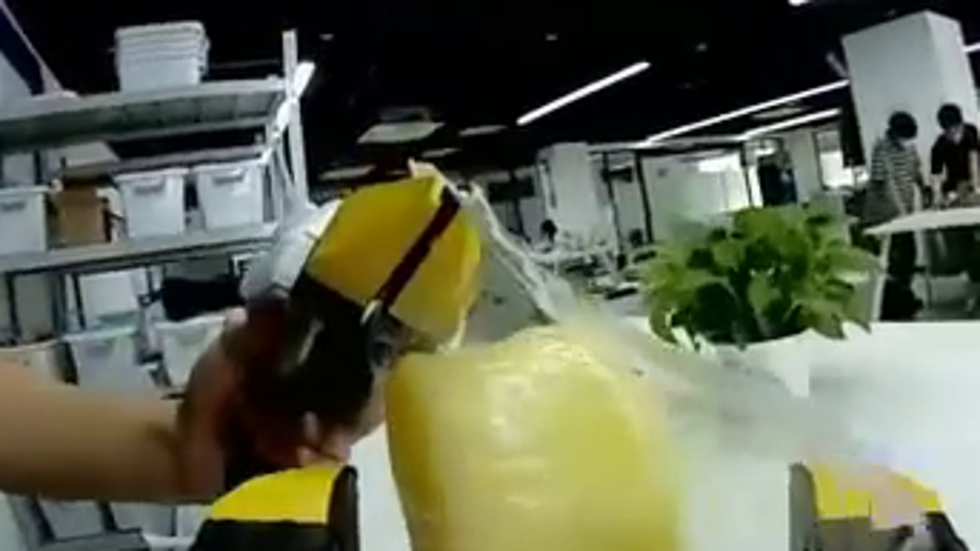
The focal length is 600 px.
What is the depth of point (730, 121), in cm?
573.3
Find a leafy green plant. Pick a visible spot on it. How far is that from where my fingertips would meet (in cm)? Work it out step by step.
Where the fingertips would meet: at (626, 452), depth ~ 12.8 cm
Leafy green plant: at (764, 275), depth ~ 78.1 cm
Ahead = object depth - fingertip depth = 78.1 - 12.8 = 65.3 cm
Right of the fingertips ~ 24.1 cm
Down from the fingertips ~ 3.8 cm
Distance = sqrt(ahead**2 + right**2 + down**2) = sqrt(65.3**2 + 24.1**2 + 3.8**2) = 69.7 cm
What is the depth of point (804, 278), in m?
0.80
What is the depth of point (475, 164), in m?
5.94
